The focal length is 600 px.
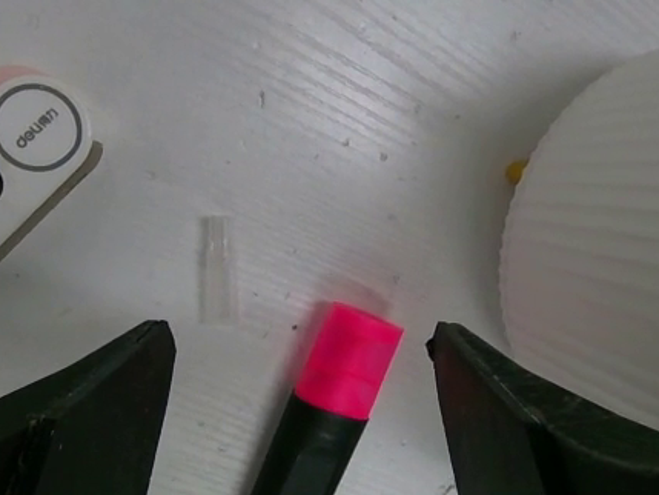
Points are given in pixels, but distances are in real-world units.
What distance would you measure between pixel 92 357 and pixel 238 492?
4.10 inches

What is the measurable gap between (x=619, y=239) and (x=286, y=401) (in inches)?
4.49

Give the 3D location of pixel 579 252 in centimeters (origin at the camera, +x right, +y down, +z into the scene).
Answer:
(6.3, 0.1, 15.1)

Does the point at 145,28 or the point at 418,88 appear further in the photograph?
the point at 418,88

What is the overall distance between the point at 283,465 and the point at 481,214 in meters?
0.107

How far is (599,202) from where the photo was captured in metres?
0.149

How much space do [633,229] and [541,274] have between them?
35mm

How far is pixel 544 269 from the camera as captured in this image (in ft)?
0.542

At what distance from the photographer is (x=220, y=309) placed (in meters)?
0.189

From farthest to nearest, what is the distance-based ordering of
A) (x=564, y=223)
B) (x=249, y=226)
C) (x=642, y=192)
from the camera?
(x=249, y=226) → (x=564, y=223) → (x=642, y=192)

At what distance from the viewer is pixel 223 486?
0.196 metres

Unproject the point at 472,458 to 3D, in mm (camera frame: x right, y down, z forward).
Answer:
(25, 37, 105)

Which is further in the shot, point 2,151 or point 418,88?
point 418,88

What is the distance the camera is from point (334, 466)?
0.190 metres

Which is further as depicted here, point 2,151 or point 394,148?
point 394,148

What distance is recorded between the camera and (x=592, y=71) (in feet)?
0.703

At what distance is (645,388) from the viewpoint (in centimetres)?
13.1

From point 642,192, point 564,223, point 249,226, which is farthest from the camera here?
point 249,226

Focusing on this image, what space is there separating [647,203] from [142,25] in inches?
5.53

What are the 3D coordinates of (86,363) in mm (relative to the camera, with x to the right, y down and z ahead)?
(-45, 22, 110)

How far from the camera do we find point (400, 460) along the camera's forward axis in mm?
213

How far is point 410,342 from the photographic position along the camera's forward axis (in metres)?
0.208
